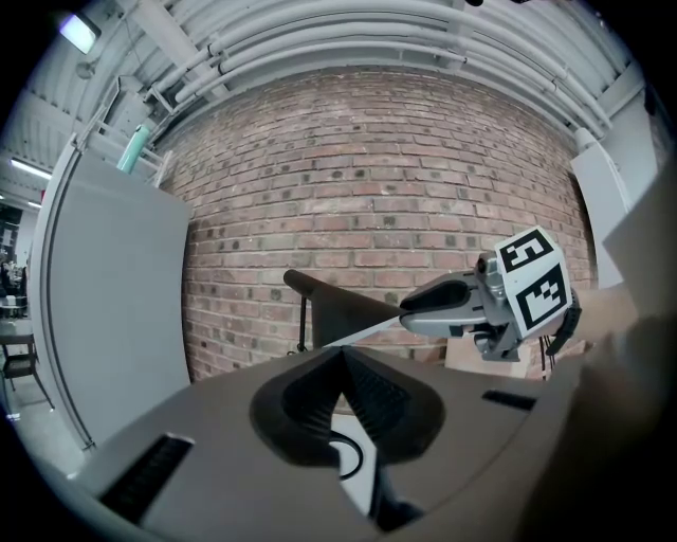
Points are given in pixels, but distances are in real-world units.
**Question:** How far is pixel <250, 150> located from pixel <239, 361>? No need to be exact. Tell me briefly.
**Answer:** That's roughly 35 inches.

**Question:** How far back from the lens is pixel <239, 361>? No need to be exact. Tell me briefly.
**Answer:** 19 inches.

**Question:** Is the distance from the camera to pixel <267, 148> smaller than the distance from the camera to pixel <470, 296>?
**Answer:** no

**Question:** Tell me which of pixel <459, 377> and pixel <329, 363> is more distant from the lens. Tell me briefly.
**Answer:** It would be pixel <329, 363>.

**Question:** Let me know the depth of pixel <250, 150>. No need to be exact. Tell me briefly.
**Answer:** 22 inches from the camera.

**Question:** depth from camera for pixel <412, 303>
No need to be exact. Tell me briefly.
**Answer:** 8 inches.

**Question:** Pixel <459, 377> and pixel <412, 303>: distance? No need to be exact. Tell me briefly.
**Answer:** Looks like 7 inches.

